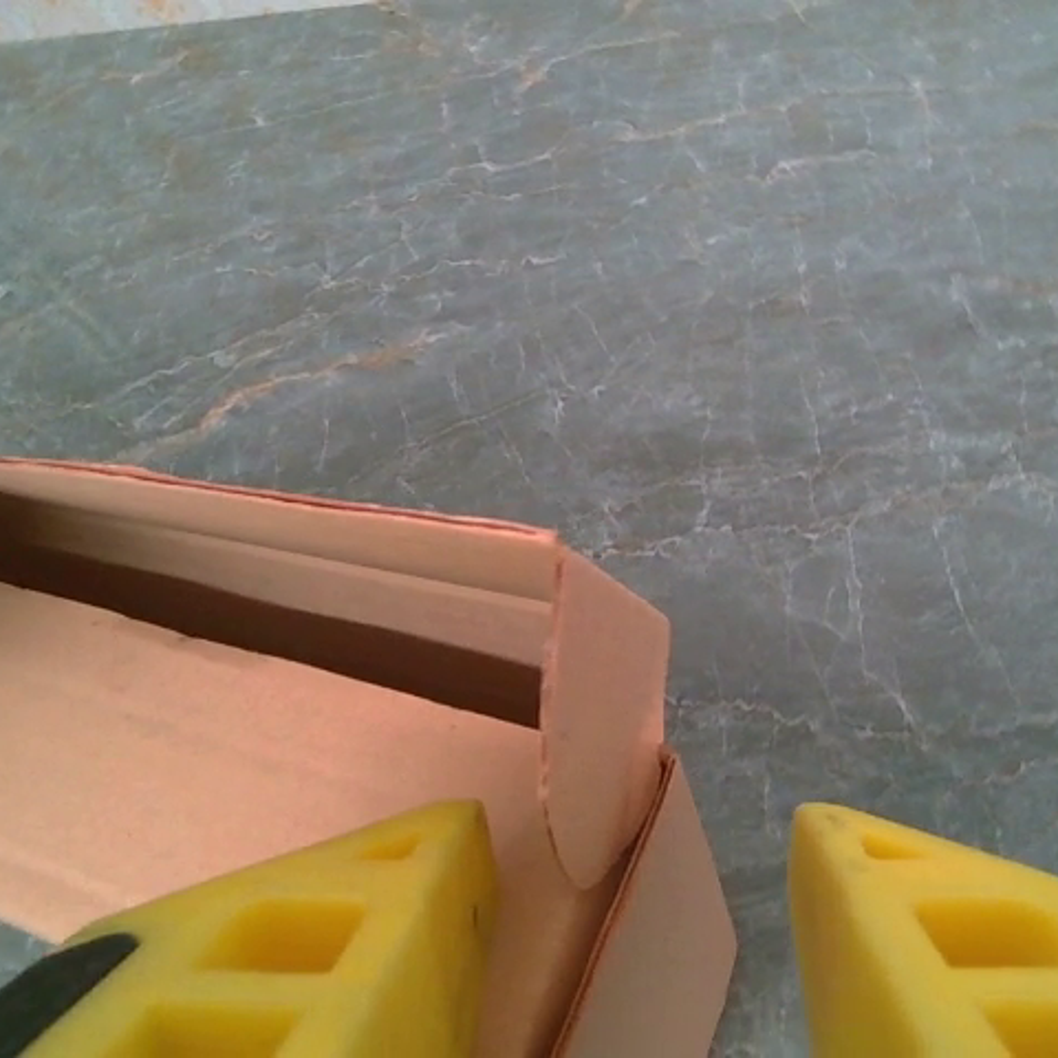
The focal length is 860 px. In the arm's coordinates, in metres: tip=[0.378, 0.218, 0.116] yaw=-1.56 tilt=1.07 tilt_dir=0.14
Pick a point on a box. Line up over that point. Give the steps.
Box: at (190, 682)
Going straight down, the gripper lands at: (650, 856)
Error right in the picture: about -0.061 m
Error up in the picture: about 0.024 m
Picture right, in the arm's axes = (cos(yaw), sin(yaw)) = (cos(-1.56), sin(-1.56)) = (0.011, -1.000)
Picture up, in the arm's axes = (-sin(yaw), cos(yaw)) = (1.000, 0.011)
Move = error right * picture right + error up * picture up = -0.061 * (0.011, -1.000) + 0.024 * (1.000, 0.011) = (0.023, 0.061) m
New position = tip + move = (0.378, 0.218) + (0.023, 0.061) = (0.401, 0.279) m
Distance to move = sqrt(0.023^2 + 0.061^2) = 0.065 m
Lined up before moving (within 0.02 m)? 0.065 >= 0.02, so no
